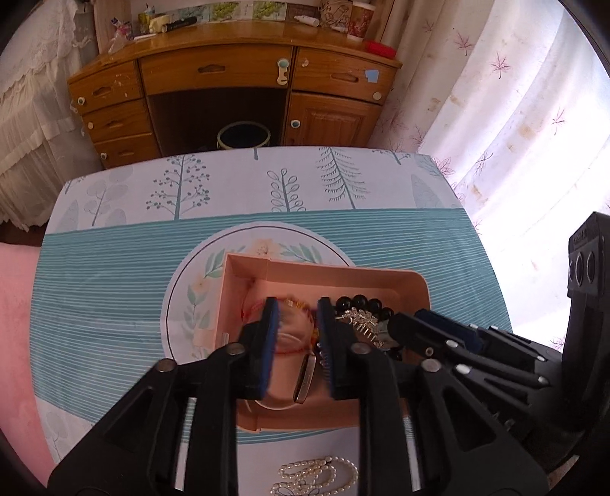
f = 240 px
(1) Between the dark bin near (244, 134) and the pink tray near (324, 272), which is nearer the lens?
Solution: the pink tray
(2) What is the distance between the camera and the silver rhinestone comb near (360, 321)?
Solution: 197 mm
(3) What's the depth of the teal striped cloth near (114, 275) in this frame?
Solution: 195 mm
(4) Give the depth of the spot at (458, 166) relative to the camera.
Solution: 503 mm
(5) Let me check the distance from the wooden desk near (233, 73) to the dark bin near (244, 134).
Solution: 428 mm
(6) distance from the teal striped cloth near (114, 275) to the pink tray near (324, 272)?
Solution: 221 mm
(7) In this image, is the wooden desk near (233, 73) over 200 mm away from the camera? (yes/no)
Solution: yes
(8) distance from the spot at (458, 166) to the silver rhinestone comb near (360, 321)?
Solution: 552 mm
